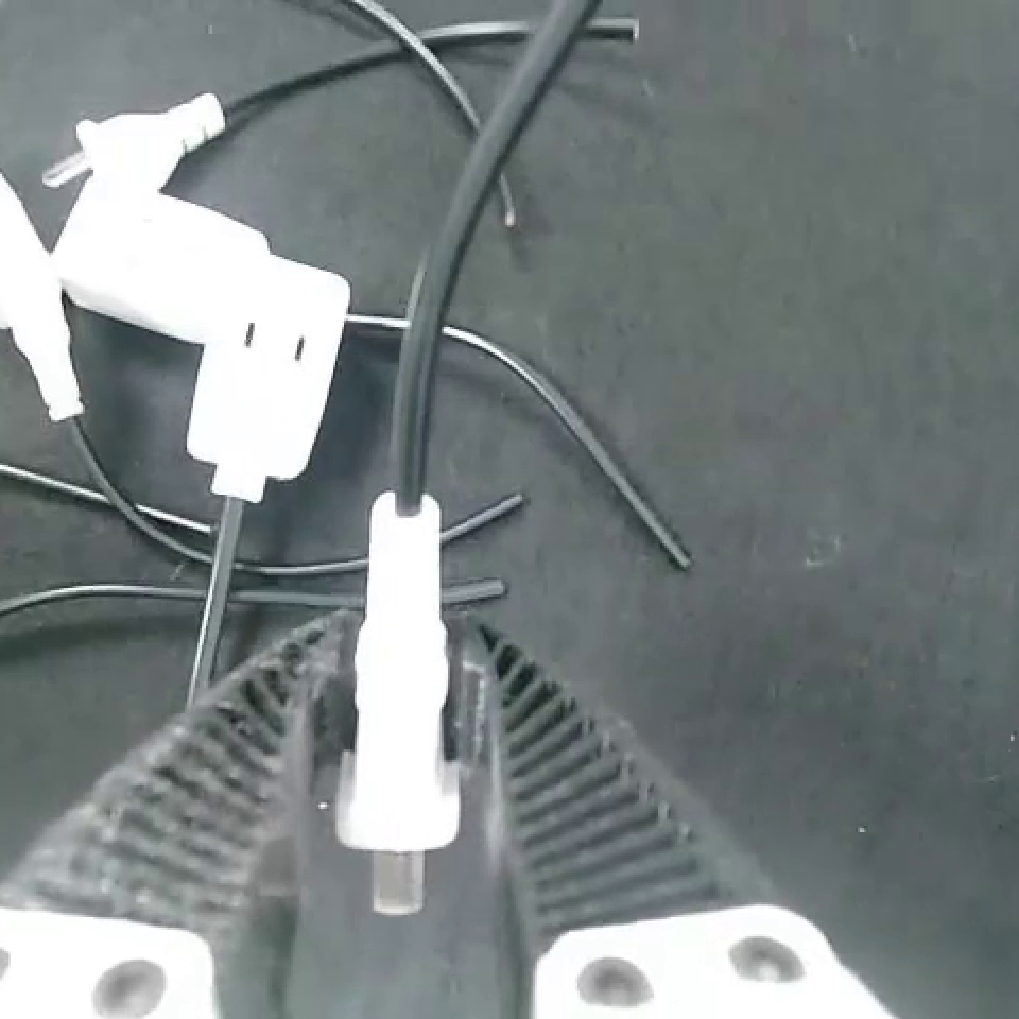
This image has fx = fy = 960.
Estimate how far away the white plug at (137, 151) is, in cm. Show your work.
Real span ≈ 4.8 cm
Edges: (45, 172), (219, 133)
Span in pixels = sqrt((219 - 45)^2 + (172 - 133)^2) = 178 px
Depth = focal length * real span / span in pixels = 960 * 4.8 / 178 = 25.9 cm
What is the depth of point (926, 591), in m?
0.236
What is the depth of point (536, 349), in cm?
25.4
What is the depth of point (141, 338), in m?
0.254
